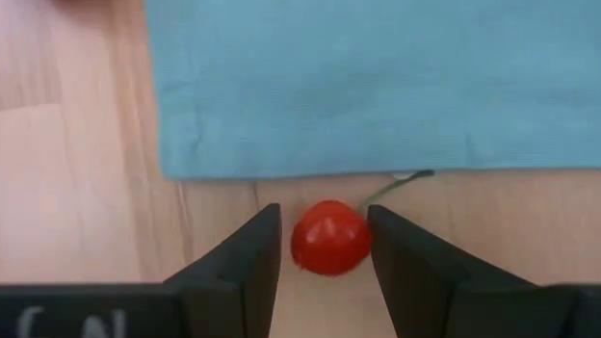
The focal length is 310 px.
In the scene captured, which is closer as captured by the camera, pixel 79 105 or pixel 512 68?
pixel 512 68

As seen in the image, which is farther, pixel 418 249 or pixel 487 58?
pixel 487 58

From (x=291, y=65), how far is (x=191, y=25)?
0.040 meters

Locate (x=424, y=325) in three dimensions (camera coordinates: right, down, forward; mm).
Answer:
(29, 36, 72)

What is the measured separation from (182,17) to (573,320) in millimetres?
131

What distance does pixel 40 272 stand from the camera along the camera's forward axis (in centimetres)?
13.1

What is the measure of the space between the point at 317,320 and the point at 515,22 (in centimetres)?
12.4

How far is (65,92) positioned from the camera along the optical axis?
0.124 m

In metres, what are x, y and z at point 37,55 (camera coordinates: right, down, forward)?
(-0.106, -0.046, 0.125)

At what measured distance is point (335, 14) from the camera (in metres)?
0.107

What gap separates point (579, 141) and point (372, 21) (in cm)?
7.9

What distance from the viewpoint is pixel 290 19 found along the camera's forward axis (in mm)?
109

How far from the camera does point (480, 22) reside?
0.103 meters

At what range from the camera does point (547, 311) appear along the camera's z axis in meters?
0.041

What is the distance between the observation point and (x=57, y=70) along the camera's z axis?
0.124 meters

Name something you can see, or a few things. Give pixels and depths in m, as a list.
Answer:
- small red cherry [329,236]: 0.099 m

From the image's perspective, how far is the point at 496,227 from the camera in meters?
0.108

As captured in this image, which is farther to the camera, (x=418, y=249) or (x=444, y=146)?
(x=444, y=146)
